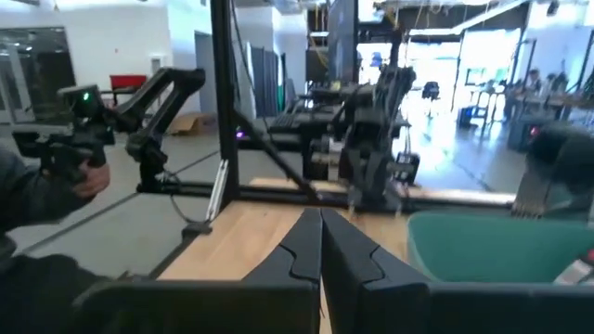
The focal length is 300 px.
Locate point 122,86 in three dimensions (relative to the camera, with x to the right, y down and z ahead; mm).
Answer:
(-2411, -1154, 4200)

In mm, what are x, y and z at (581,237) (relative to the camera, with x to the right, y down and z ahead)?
(371, 88, 385)

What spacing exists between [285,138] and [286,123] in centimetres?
12.2

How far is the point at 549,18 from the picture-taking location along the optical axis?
13.406ft

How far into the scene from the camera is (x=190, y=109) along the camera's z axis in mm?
4804

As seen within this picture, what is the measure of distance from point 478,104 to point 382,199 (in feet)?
15.89

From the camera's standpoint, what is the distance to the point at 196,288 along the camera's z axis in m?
0.03

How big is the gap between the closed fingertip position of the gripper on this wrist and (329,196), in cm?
64.6

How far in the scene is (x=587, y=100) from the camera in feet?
10.78

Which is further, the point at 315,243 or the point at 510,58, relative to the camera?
the point at 510,58

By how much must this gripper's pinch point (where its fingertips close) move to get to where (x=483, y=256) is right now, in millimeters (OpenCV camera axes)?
(255, 105, 310)

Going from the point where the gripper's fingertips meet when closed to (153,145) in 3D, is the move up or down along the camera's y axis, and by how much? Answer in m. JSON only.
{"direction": "up", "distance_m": 0.079}

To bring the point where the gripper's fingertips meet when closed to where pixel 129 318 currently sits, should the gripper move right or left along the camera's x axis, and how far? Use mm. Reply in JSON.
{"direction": "left", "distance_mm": 30}

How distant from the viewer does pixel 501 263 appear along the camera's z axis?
417mm

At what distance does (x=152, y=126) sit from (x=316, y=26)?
4787mm

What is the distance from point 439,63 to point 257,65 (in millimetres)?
2853

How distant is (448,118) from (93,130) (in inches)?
200.64

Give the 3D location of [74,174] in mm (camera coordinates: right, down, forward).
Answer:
(-439, 12, 595)

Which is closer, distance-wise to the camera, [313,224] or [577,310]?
[577,310]

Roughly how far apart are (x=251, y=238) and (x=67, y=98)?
480 millimetres

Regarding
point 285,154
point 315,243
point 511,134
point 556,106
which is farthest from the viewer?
point 511,134

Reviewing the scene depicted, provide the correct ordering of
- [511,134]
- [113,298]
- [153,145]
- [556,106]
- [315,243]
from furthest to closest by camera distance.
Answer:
[511,134] > [556,106] > [153,145] > [315,243] > [113,298]

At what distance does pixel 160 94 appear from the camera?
0.78 m

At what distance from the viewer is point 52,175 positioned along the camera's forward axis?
1.933 ft

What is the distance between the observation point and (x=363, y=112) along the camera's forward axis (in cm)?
52.6

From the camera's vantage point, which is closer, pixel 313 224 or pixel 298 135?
pixel 313 224

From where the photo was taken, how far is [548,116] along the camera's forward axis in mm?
3682
